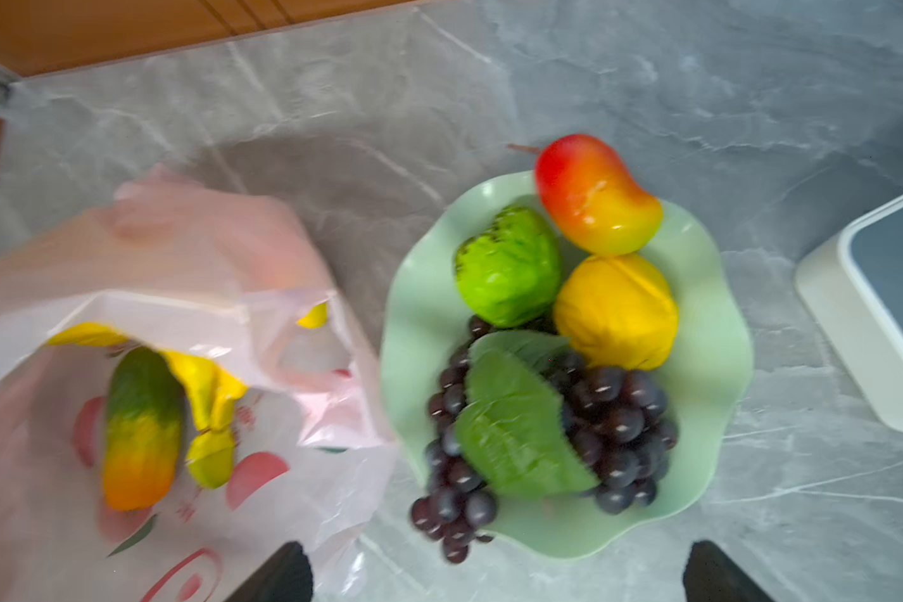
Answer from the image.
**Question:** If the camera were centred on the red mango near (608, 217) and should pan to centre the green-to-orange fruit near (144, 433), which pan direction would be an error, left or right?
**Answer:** right

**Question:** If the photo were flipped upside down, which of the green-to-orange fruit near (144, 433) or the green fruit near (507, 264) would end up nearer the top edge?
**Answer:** the green-to-orange fruit

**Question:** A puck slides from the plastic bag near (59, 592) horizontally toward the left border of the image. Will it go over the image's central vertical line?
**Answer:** no

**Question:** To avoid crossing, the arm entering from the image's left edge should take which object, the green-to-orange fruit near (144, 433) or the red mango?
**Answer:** the green-to-orange fruit

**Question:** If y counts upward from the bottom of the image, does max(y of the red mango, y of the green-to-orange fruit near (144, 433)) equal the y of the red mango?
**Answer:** yes

